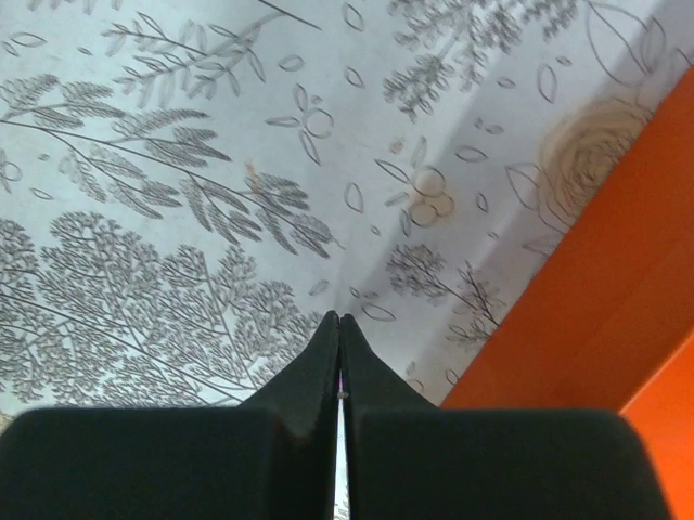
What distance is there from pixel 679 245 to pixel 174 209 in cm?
13.4

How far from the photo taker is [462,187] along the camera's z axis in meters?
0.14

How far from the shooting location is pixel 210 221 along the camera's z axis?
146 mm

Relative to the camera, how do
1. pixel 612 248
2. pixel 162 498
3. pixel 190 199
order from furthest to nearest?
pixel 190 199 > pixel 612 248 > pixel 162 498

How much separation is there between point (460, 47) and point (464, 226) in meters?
0.05

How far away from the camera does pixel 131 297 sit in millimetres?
156

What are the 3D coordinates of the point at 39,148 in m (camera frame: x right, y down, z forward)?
(-0.094, -0.034, 0.141)

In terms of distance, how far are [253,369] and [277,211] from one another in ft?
0.19

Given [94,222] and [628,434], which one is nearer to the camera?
[628,434]

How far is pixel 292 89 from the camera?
132 mm

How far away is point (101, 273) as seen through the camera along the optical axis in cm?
15.4

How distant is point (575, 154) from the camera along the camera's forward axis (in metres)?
0.13

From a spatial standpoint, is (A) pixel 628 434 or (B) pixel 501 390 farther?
(B) pixel 501 390

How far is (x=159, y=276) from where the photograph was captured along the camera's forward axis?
15.3cm

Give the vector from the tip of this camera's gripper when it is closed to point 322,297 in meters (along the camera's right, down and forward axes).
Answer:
(-0.007, -0.008, 0.003)

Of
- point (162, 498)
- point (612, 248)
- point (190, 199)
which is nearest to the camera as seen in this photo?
point (162, 498)

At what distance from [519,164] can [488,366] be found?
0.203 feet

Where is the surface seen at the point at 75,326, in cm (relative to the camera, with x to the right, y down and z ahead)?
(-9.4, 2.3, 16.1)

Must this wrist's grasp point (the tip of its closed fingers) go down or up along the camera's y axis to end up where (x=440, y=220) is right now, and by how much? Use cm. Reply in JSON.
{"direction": "up", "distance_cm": 3.2}

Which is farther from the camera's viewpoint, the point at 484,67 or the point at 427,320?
the point at 427,320

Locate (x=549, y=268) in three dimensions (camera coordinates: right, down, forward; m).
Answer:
(0.061, 0.002, 0.141)

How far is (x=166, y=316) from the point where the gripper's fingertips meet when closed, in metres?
0.06

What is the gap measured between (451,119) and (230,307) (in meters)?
0.09

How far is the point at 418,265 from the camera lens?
5.80 inches

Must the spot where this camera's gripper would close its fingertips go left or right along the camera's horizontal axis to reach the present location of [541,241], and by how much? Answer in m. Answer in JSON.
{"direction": "right", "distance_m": 0.061}

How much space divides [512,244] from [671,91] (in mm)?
59

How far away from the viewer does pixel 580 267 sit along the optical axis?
0.413 ft
